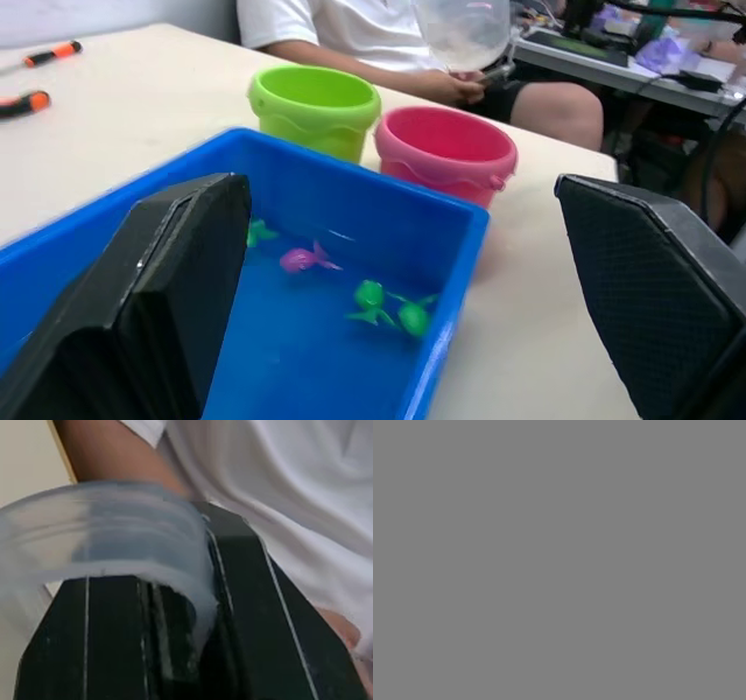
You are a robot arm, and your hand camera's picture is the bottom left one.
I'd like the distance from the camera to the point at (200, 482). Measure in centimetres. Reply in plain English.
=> The point at (200, 482) has a depth from the camera of 62.2cm.
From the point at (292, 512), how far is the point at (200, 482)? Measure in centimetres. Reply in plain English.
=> The point at (292, 512) and the point at (200, 482) are 10.8cm apart.
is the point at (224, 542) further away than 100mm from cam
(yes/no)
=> no
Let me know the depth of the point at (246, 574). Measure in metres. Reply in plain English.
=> Along the camera's viewing axis, the point at (246, 574) is 0.071m out.
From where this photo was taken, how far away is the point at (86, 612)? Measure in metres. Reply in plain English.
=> The point at (86, 612) appears at a camera distance of 0.064m.
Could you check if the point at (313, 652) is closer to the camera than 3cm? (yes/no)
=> no
